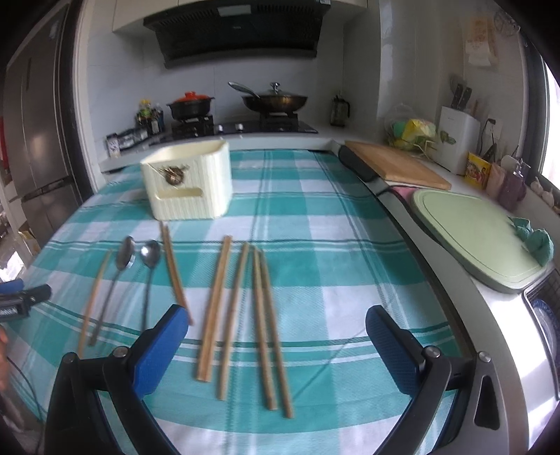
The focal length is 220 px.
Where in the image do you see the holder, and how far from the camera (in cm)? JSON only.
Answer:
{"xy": [189, 182], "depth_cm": 34.6}

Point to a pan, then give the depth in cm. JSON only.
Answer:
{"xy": [275, 100], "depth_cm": 79.4}

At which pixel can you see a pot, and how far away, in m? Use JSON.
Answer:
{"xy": [191, 105], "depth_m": 0.815}

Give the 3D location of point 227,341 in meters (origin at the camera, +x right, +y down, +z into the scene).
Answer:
(-0.052, 0.106, 0.208)

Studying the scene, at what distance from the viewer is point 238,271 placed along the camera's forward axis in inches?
11.40

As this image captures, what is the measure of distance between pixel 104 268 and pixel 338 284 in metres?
0.383

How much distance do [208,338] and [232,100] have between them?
52.04 inches

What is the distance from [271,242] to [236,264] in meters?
0.070

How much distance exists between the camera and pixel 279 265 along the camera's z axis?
30.2 centimetres

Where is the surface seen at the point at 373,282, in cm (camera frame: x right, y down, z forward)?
(13.5, 5.7, 27.3)

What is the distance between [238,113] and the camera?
1143 millimetres

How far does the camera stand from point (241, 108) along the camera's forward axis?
3.692 feet

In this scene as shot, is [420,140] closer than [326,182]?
No

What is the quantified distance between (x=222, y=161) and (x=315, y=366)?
1.152 ft

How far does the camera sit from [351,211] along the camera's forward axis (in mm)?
420

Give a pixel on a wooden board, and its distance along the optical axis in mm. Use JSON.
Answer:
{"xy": [396, 165], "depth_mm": 456}

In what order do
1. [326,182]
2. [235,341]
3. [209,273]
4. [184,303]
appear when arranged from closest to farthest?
[235,341]
[184,303]
[209,273]
[326,182]

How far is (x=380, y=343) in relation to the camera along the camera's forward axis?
0.089 metres

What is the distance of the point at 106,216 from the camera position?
1.376ft

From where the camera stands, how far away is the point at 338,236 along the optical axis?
1.169 ft

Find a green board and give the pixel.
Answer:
(469, 231)

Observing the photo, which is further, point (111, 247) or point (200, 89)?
point (200, 89)
